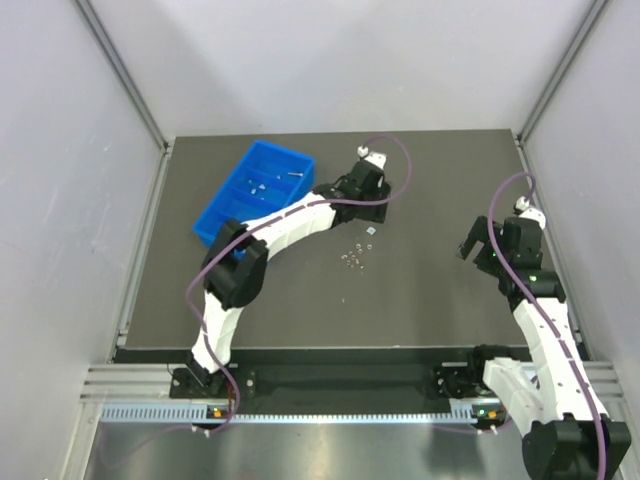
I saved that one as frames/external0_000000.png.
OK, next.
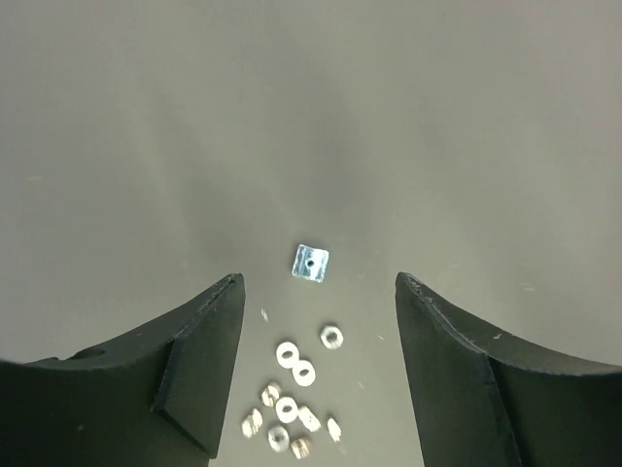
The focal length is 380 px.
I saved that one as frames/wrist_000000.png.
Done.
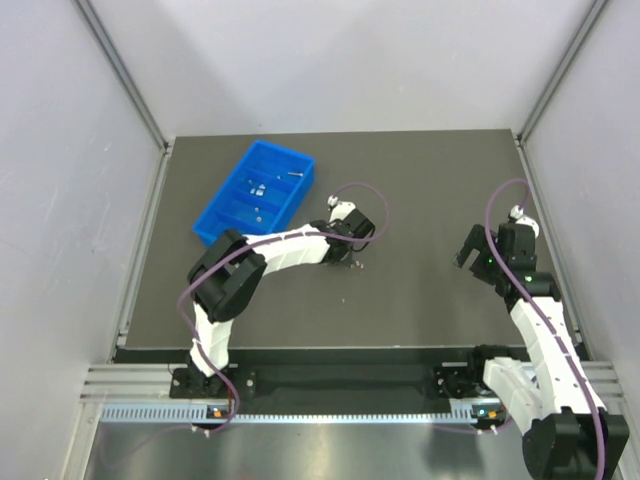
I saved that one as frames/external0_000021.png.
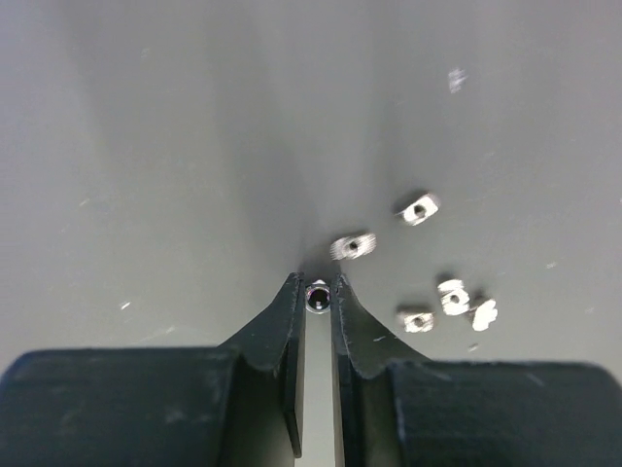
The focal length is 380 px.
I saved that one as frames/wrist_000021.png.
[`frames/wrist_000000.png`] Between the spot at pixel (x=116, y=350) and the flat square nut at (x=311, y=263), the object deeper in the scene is the flat square nut at (x=311, y=263).
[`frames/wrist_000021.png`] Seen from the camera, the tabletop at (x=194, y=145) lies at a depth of 0.14 m.
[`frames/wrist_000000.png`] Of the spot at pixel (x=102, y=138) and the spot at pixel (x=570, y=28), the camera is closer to the spot at pixel (x=102, y=138).
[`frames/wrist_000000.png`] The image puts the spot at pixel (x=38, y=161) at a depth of 0.22 m.
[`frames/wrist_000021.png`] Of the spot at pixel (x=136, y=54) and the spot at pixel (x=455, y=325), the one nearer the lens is the spot at pixel (x=136, y=54).
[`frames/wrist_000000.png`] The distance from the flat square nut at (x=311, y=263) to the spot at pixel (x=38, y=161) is 0.17 m.
